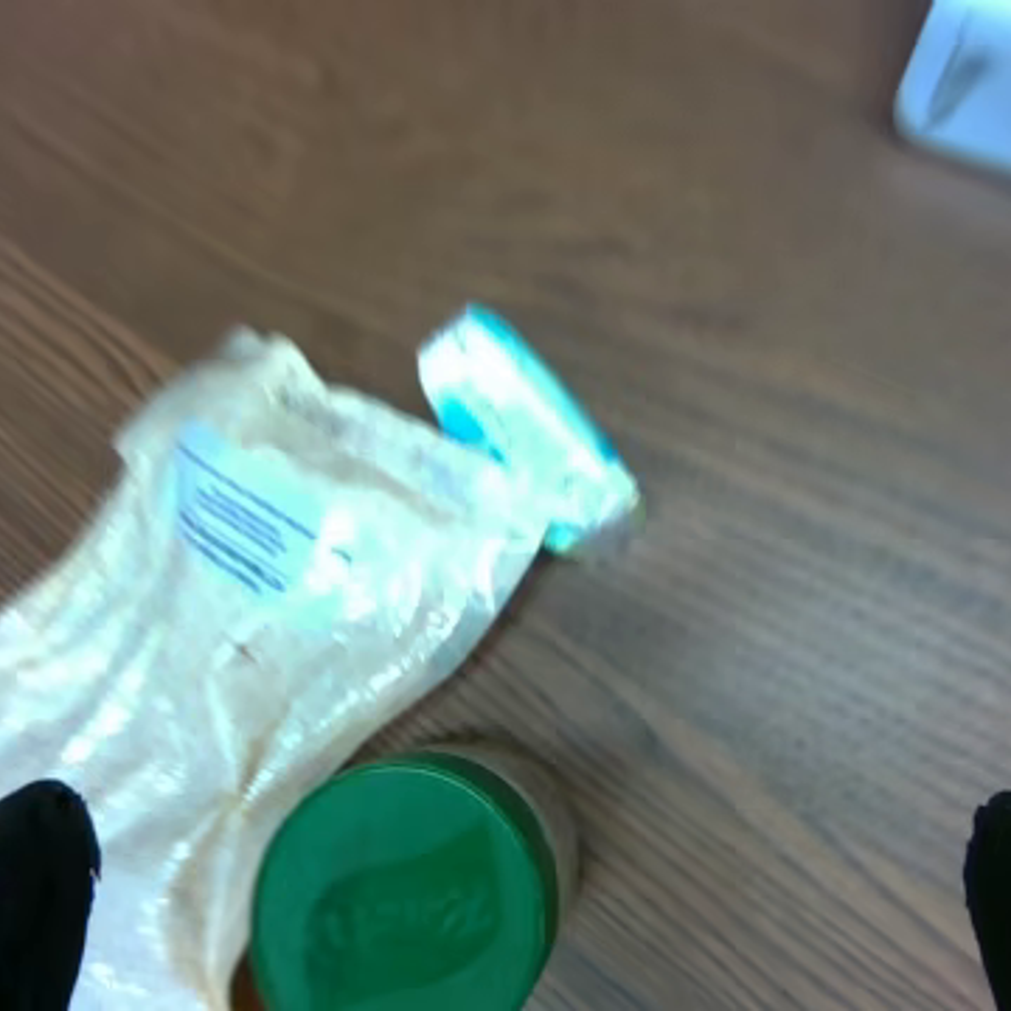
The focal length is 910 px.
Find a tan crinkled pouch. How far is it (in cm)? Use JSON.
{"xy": [279, 588], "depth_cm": 25.6}
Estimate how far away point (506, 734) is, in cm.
28.1
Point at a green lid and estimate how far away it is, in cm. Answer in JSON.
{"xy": [402, 916], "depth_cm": 19.4}
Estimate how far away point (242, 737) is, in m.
0.260
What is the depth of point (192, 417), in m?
0.285
